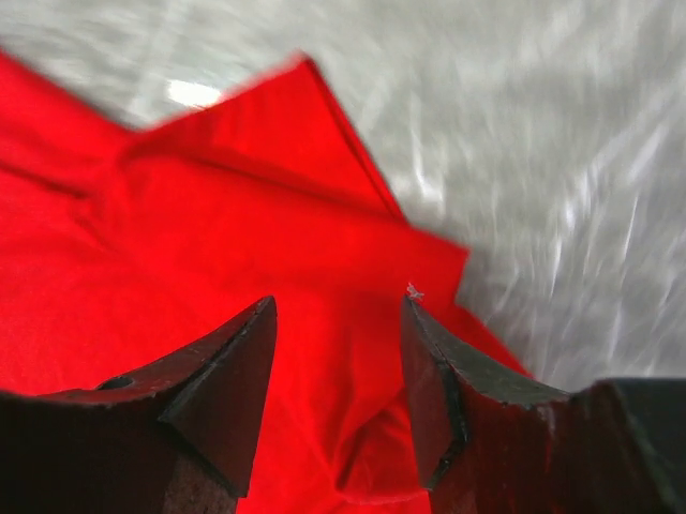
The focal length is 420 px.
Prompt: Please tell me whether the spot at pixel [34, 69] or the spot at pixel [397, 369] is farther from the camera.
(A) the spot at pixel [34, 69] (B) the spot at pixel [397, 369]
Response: (A) the spot at pixel [34, 69]

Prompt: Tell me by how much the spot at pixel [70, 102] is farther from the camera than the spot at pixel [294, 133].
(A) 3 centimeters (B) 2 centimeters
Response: (A) 3 centimeters

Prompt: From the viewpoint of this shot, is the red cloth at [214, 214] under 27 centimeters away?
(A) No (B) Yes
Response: (B) Yes

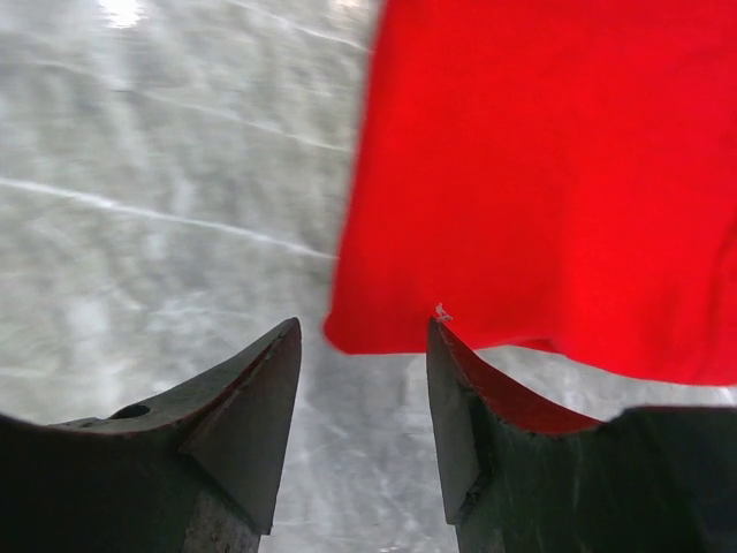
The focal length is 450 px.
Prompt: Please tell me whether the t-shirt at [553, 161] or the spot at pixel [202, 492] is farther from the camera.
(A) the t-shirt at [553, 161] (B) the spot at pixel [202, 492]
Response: (A) the t-shirt at [553, 161]

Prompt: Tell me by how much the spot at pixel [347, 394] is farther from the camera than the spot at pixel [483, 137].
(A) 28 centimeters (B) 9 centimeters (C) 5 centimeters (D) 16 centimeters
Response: (C) 5 centimeters

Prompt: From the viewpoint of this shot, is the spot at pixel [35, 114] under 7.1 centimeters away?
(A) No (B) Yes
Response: (A) No

